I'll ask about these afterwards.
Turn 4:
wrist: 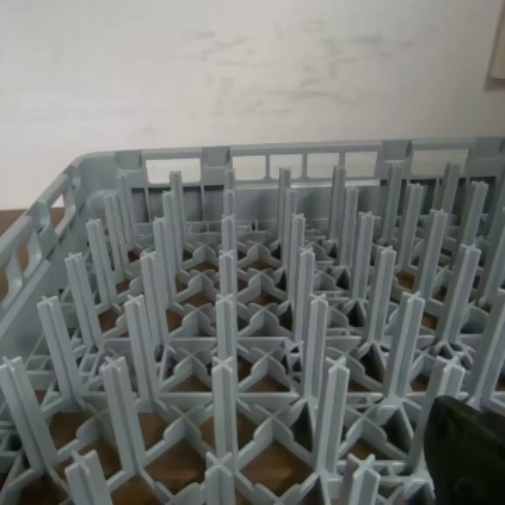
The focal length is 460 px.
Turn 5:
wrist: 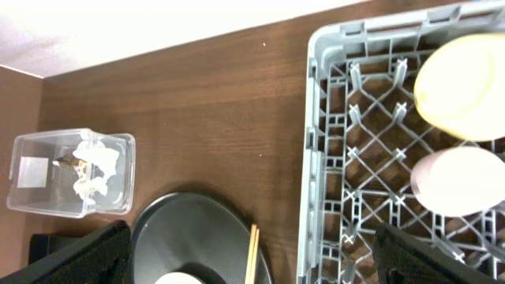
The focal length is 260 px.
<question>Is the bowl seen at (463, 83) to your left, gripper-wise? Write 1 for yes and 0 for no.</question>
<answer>0</answer>
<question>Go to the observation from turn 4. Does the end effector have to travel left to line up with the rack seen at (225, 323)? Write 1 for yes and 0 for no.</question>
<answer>0</answer>
